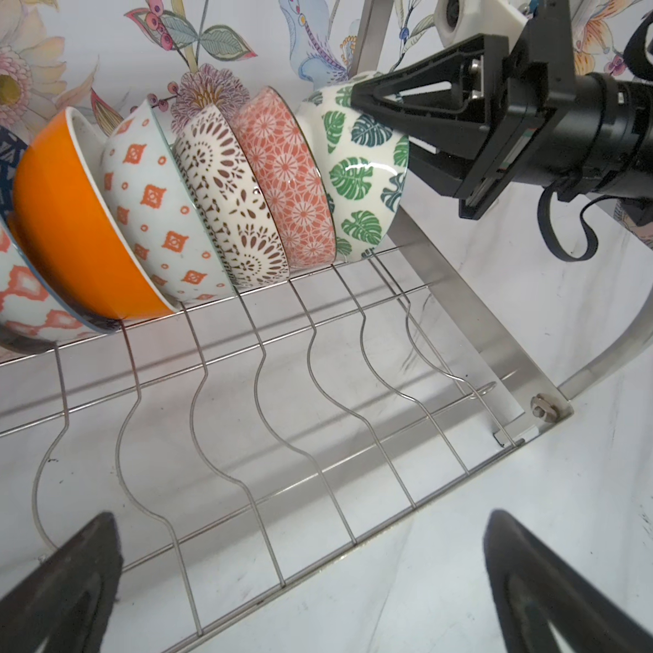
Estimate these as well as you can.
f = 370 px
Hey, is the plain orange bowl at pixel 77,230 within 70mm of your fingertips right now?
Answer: No
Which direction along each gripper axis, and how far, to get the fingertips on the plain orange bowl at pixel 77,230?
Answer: Left: 102mm, up: 47mm, forward: 106mm
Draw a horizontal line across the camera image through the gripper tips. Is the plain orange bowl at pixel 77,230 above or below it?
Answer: Above
